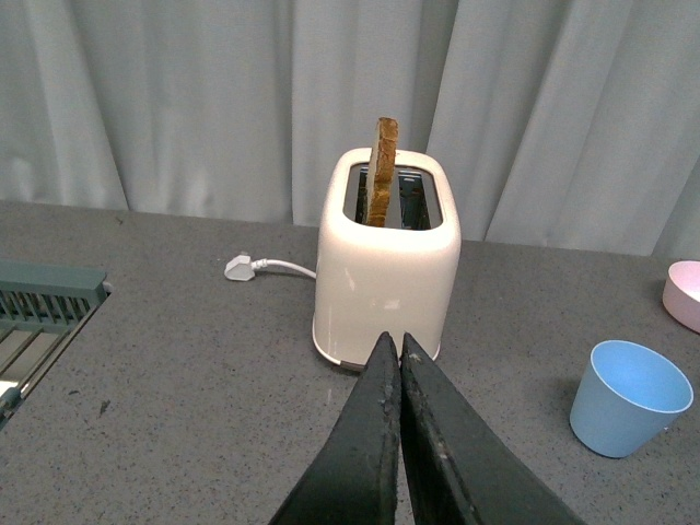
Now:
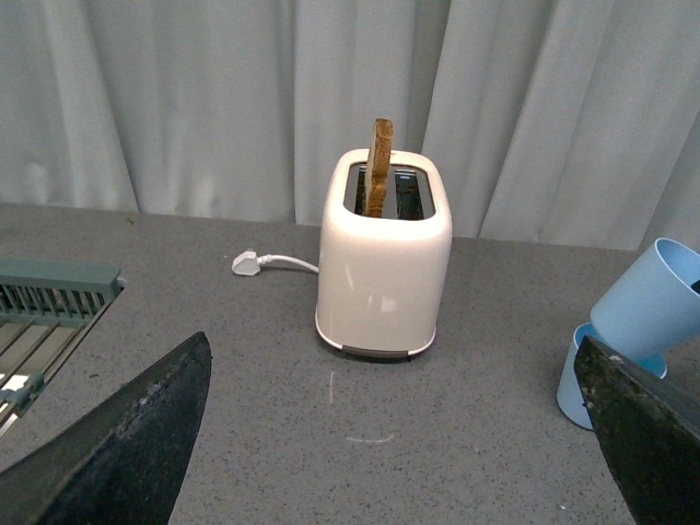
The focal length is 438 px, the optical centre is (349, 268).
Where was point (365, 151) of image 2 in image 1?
[367, 150]
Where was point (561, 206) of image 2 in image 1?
[572, 209]
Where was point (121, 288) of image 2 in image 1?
[108, 293]
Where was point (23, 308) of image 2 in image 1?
[4, 313]
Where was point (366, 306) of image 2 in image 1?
[367, 321]
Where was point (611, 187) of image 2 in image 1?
[626, 190]
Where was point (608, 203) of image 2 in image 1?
[622, 207]
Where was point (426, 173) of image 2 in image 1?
[431, 175]
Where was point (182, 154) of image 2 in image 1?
[173, 151]
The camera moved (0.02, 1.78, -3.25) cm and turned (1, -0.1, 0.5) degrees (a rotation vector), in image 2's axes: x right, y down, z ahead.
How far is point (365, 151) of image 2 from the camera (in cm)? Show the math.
Same point in image 1: (367, 150)
Lens distortion: small
With the camera's turn undone = (367, 150) rotated by (-1, 0.1, -0.5) degrees = (367, 158)
Shift in y = 158 - 151 = 7 px, too small to triangulate
Estimated depth ≈ 53.3 cm
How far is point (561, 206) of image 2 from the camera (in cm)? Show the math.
Same point in image 1: (572, 209)
Lens distortion: small
With the camera's turn undone = (572, 209) rotated by (-1, 0.1, -0.5) degrees = (572, 215)
Shift in x = 572 - 561 = 11 px
Pixels from centre = 572 - 349 = 223 px
Depth = (focal length × move right - pixels from centre × move ahead) / shift = (438 × 0.02 - 223 × (-3.25)) / 11 = (8.76 - (-724.75)) / 11 = 733.51 / 11 = 66.7 cm
